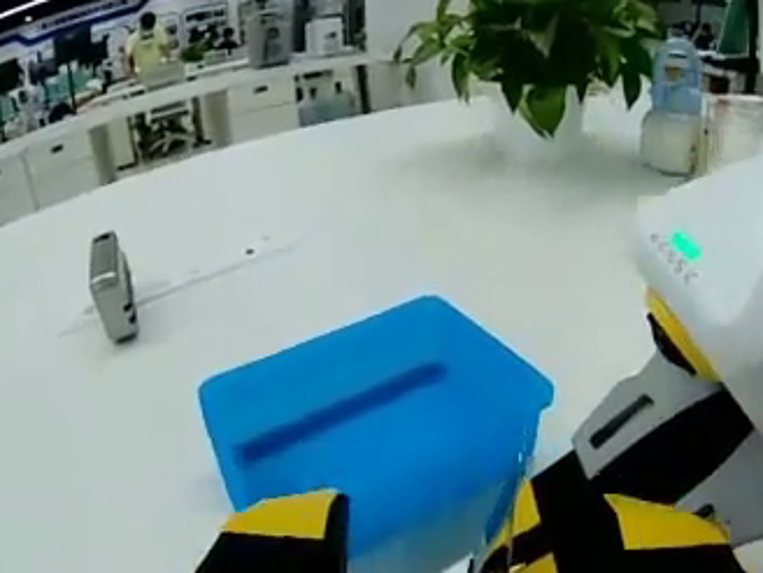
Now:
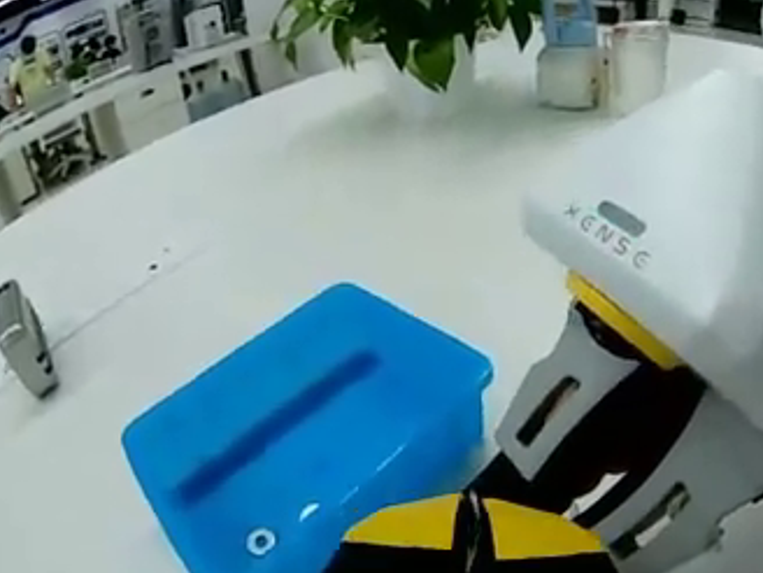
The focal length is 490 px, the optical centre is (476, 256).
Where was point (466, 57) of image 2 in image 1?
[575, 108]
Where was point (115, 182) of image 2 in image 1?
[221, 166]
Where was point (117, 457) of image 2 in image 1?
[190, 408]
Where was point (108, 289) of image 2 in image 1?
[202, 262]
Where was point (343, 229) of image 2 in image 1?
[437, 250]
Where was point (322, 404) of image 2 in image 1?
[391, 400]
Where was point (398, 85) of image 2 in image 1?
[509, 125]
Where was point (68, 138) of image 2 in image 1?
[175, 117]
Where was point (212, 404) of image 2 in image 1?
[291, 378]
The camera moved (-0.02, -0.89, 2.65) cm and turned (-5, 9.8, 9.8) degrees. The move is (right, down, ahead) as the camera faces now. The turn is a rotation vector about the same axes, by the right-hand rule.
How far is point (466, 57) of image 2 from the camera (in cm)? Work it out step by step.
In image 1: (575, 108)
Lens distortion: too large to triangulate
Depth ≈ 67.5 cm
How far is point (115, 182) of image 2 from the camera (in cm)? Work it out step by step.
In image 1: (221, 166)
Lens distortion: too large to triangulate
Depth ≈ 67.2 cm
